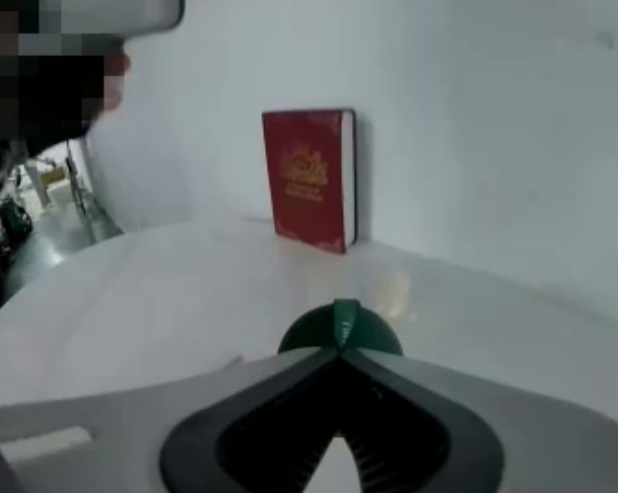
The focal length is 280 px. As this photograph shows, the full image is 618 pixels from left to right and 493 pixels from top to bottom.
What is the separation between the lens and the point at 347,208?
41.2 centimetres

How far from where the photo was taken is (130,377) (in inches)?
11.06

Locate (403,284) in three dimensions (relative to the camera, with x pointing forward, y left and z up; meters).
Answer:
(0.362, -0.125, -0.053)

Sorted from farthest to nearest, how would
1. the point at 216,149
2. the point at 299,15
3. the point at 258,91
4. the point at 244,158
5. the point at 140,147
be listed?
the point at 140,147
the point at 216,149
the point at 244,158
the point at 258,91
the point at 299,15

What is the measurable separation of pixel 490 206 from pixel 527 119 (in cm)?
11.6

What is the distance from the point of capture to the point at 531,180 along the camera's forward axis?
25.5cm

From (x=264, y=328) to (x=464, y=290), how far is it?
256 mm

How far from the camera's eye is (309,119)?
363 mm

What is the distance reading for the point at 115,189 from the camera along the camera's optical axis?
6.146 ft

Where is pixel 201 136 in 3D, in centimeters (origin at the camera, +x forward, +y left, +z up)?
(70.3, 29.6, 29.0)

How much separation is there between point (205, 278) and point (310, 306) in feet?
0.59

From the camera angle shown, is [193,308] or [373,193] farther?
[373,193]

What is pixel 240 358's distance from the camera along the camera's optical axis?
29.7 cm

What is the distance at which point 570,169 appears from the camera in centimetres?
21.9

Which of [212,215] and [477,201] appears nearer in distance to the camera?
[477,201]

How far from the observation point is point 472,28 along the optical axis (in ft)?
0.73

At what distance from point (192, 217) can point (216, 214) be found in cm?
20.2

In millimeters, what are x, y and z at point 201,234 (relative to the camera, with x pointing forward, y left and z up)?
(557, 218, 22)

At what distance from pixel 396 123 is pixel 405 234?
16.8 centimetres

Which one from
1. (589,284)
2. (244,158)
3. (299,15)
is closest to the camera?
(589,284)

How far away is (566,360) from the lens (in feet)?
0.70

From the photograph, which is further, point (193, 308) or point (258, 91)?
point (258, 91)

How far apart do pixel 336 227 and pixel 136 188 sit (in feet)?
4.56
